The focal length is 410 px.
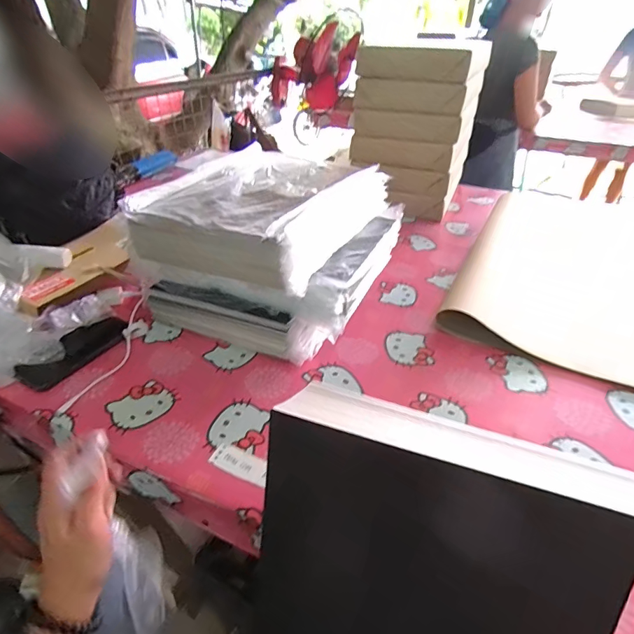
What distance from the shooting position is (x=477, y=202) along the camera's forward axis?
3.992 ft

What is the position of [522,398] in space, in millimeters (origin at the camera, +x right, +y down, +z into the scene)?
(288, 114, 577)

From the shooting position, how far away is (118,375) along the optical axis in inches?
23.87

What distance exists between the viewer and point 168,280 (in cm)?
65.8

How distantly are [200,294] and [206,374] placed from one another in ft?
0.427

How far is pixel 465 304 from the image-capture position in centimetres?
69.4

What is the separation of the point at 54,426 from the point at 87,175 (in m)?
0.483

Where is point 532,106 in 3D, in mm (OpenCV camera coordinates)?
(883, -863, 1690)

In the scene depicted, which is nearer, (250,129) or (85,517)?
(85,517)

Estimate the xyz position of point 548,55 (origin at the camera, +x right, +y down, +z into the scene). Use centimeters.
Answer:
(117.1, -131.9, 207.8)

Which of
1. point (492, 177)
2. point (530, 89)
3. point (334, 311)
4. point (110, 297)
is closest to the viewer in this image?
point (334, 311)

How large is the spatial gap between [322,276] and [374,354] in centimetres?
15.7

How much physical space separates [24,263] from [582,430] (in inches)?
33.19

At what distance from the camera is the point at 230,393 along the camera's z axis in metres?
0.580

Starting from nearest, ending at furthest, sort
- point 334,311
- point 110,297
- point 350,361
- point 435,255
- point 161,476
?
point 161,476, point 334,311, point 350,361, point 110,297, point 435,255

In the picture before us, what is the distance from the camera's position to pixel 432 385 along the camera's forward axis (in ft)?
1.955

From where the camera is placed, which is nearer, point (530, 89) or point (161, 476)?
point (161, 476)

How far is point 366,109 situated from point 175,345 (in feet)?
2.374

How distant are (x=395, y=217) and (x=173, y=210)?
38.9 cm

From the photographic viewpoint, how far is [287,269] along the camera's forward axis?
1.742ft

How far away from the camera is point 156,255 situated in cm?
61.9

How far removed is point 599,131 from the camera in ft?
7.324

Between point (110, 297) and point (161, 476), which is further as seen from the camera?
point (110, 297)
